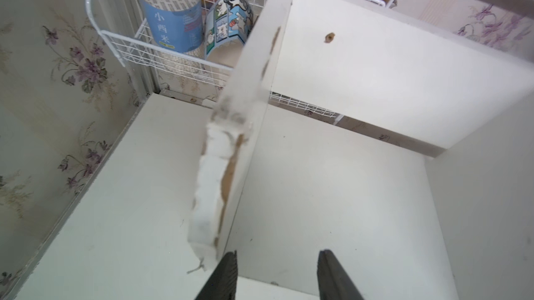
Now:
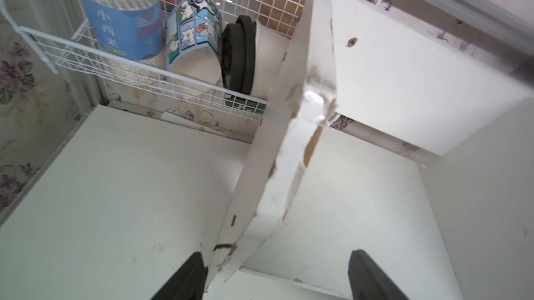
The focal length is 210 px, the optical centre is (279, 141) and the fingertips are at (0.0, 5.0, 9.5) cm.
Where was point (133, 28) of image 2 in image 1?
[180, 25]
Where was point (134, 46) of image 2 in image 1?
[181, 40]
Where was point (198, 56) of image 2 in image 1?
[229, 47]
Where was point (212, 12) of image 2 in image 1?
[244, 8]
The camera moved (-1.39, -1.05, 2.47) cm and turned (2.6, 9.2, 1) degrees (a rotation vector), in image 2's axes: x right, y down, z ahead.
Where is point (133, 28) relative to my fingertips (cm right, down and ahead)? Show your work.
Match in image 1: (180, 25)
Lens distortion: small
Without the rotation = (180, 25) rotated by (-2.6, -9.2, -1) degrees = (136, 29)
Shift in x = 136 - 133 = 3 px, too small to triangulate
Estimated depth ~ 18.1 cm
Right of the camera ~ -12.7 cm
Down from the camera ~ -9.2 cm
From the fingertips = (right, down, depth) - fingertips = (-12.7, -9.2, 18.1) - (0.0, 5.0, 9.5) = (-12.7, -14.2, 8.6) cm
Between the fingers? no
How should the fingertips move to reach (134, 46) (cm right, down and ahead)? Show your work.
Match in image 1: (181, 40)
Lens distortion: small
Without the rotation = (181, 40) rotated by (-2.6, -9.2, -1) degrees = (137, 45)
Shift in x = 137 - 134 = 3 px, too small to triangulate
Estimated depth ~ 19.4 cm
Right of the camera ~ -13.4 cm
Down from the camera ~ -8.2 cm
From the fingertips = (right, down, depth) - fingertips = (-13.4, -8.2, 19.4) - (0.0, 5.0, 9.5) = (-13.4, -13.2, 9.9) cm
Between the fingers? no
